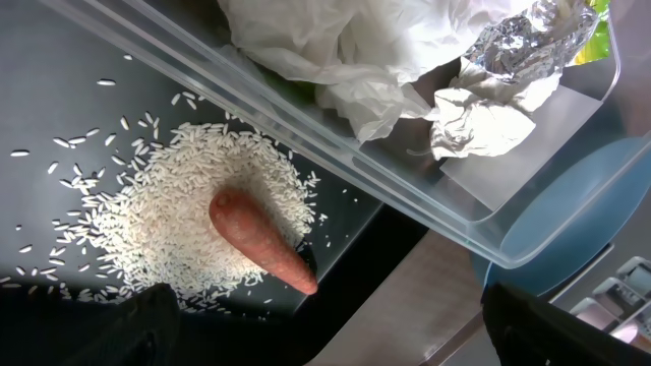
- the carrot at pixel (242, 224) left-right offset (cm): left by 4.6
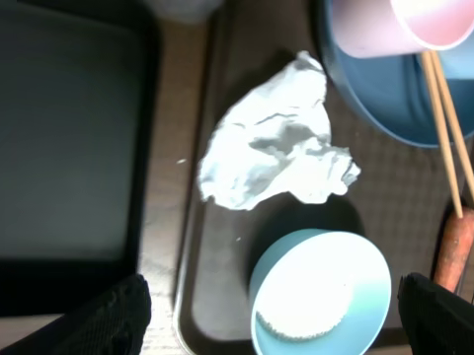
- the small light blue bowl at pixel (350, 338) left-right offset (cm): right by 6.7
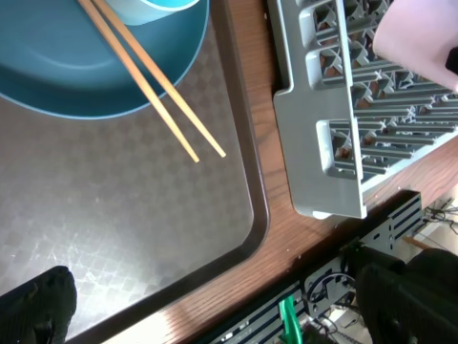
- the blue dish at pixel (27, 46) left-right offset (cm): left by 14.3
